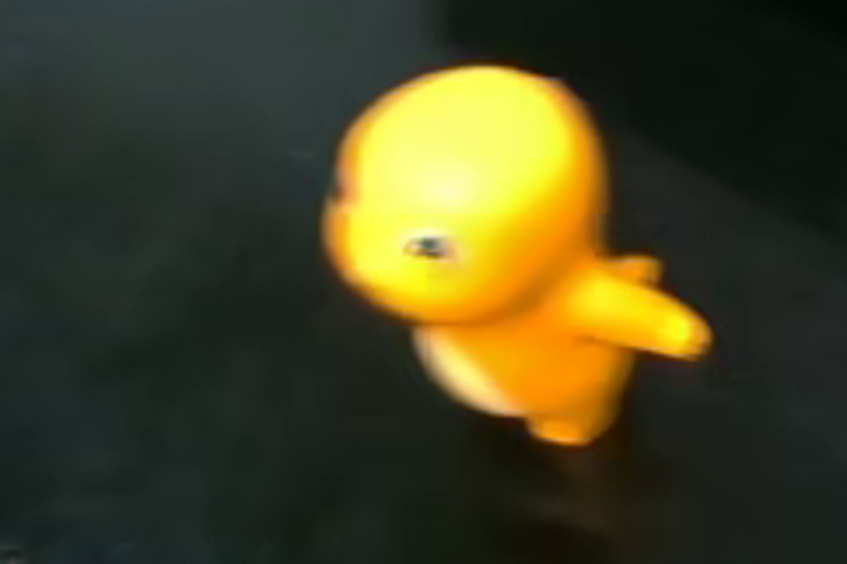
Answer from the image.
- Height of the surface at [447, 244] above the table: 122 millimeters
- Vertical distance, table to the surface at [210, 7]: 0 millimeters
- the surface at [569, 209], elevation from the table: 113 millimeters
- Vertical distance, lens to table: 335 millimeters
